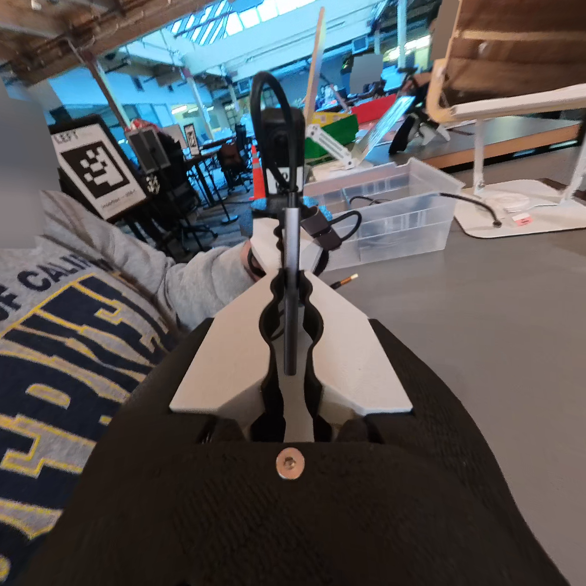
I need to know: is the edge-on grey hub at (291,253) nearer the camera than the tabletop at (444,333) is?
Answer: yes
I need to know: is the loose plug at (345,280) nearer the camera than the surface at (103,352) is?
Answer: no
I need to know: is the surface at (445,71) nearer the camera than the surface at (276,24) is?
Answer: yes
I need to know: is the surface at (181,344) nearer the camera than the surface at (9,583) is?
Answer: yes
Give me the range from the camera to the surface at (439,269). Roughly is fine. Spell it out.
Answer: thirty-six centimetres
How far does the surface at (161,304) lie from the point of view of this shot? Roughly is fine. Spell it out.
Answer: thirty-eight centimetres
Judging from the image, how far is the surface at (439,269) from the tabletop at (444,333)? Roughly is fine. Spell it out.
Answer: thirteen centimetres
